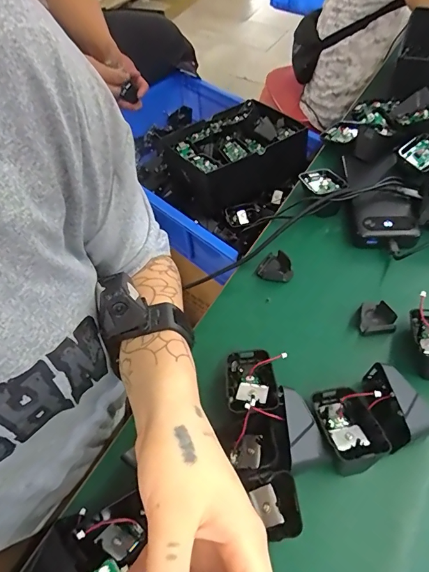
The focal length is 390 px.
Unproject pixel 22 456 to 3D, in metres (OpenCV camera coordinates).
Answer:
(-0.139, 0.123, 0.283)

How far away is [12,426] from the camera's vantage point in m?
0.252

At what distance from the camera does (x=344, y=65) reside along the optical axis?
893mm

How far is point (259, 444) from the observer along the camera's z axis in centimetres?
31.9

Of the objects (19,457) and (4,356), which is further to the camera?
(19,457)

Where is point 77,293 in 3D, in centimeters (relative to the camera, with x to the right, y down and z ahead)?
(-9.2, 0.5, 26.3)

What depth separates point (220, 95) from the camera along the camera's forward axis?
40.31 inches

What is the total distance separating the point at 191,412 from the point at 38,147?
0.171 m

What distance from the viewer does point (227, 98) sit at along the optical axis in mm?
1011

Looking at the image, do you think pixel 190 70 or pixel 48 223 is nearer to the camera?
pixel 48 223

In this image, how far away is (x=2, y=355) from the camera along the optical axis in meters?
0.217

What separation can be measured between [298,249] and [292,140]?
0.379 meters

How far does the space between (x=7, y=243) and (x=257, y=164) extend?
630 millimetres

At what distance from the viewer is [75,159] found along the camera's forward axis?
0.750 feet

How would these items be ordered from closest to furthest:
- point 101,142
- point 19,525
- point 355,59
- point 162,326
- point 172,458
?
point 172,458 → point 101,142 → point 162,326 → point 19,525 → point 355,59

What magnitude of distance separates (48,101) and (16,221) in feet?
0.213

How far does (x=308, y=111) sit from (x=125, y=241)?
0.944m

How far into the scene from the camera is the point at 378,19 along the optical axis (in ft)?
2.718

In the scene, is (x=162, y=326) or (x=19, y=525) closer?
(x=162, y=326)

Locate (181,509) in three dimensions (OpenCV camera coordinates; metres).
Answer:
(-0.016, 0.108, 0.189)

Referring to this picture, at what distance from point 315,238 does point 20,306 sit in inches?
14.30

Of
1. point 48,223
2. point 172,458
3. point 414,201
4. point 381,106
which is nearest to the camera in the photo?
point 172,458

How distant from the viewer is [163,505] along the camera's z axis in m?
0.189
